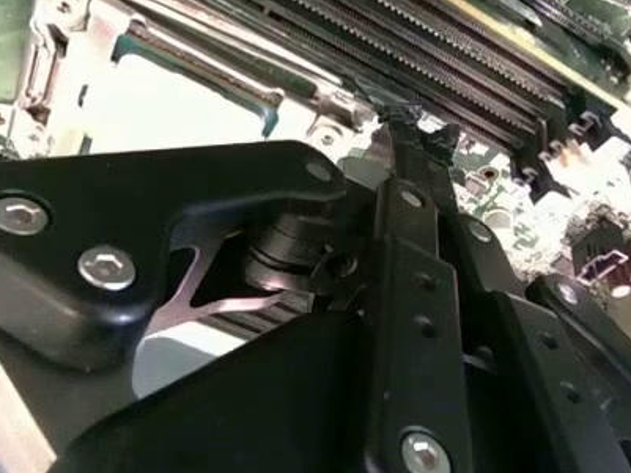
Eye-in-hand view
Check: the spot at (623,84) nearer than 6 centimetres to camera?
no
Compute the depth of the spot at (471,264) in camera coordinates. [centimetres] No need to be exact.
11
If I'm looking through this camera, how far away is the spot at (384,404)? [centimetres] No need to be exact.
7
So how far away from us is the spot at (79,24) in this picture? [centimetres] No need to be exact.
15
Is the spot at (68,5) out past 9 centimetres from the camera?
yes
